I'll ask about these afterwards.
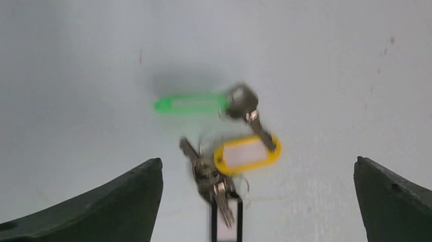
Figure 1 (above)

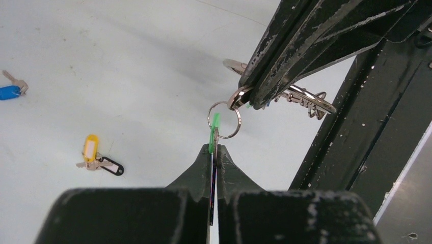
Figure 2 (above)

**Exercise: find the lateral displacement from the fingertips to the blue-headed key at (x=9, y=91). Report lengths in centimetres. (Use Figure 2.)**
About 36.4 centimetres to the left.

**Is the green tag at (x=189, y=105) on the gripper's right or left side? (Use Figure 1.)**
Left!

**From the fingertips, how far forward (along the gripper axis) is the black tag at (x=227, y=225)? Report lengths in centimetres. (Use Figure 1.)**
That'd be 1.4 centimetres.

